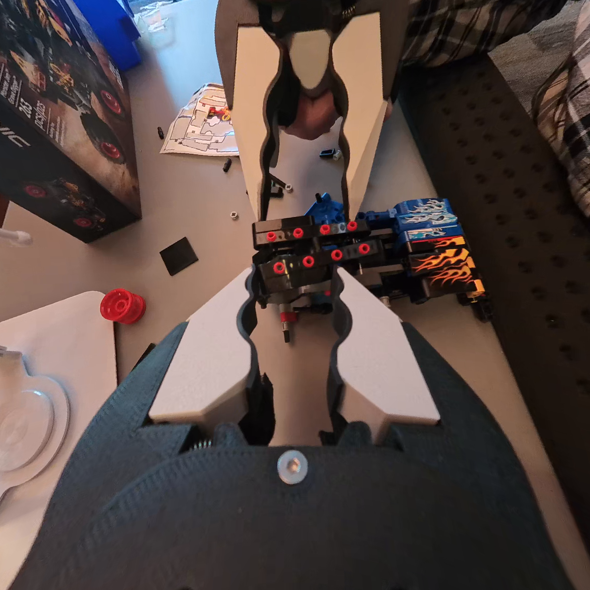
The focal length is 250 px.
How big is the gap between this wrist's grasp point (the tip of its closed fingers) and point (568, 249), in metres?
0.21

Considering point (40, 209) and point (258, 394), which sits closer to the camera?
point (258, 394)

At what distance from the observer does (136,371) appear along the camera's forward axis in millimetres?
73

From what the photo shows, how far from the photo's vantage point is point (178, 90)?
1.135 ft

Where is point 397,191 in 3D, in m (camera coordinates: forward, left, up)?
(0.248, -0.103, 0.103)

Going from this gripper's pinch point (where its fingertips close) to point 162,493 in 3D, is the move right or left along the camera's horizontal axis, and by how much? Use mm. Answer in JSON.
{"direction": "left", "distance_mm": 24}

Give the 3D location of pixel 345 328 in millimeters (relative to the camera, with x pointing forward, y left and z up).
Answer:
(98, -20, -13)

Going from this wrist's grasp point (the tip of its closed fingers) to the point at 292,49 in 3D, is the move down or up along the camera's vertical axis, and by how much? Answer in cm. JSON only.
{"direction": "up", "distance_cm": 13.5}

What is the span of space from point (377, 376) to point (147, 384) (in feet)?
0.21

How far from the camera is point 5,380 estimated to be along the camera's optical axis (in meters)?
0.23

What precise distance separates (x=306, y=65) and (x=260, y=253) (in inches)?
4.86

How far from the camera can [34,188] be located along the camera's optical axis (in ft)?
0.70

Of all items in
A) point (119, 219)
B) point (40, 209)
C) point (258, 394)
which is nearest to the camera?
point (258, 394)

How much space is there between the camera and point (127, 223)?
0.28 meters

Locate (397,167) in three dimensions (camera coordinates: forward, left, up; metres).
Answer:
(0.257, -0.106, 0.132)

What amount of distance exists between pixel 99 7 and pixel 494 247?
1.733ft

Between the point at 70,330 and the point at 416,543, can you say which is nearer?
the point at 416,543

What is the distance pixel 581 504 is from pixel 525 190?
0.734 ft

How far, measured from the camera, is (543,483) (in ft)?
0.53

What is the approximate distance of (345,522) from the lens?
0.138 feet

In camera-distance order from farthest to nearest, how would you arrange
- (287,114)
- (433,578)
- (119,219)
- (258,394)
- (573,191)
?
(119,219)
(573,191)
(287,114)
(258,394)
(433,578)

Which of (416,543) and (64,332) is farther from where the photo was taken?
(64,332)

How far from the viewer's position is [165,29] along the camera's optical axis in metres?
0.40

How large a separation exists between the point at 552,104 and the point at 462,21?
11.1cm

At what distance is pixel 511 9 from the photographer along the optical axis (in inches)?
8.87

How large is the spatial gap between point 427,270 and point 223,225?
7.93 inches

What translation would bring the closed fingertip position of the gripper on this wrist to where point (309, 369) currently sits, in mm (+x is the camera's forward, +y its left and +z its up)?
(54, -12, -77)
